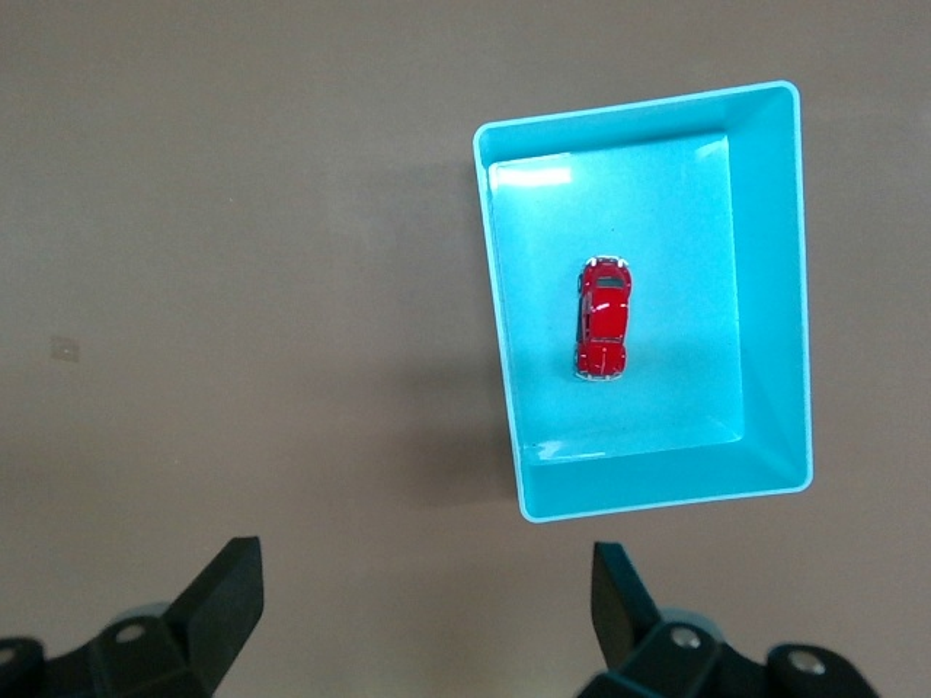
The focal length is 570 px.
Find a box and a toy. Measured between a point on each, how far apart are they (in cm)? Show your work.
Box: pixel (771, 290), depth ≈ 46.9 cm
Toy: pixel (602, 316), depth ≈ 50.0 cm
Gap in the image plane ≈ 13.6 cm
Depth gap = 50.0 - 46.9 = 3.1 cm
Total distance = √(gap in the image plane² + depth gap²) = √(13.6² + 3.1²) = 13.9 cm
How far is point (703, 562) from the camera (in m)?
0.570
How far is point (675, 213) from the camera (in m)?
0.519
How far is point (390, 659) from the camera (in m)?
0.599
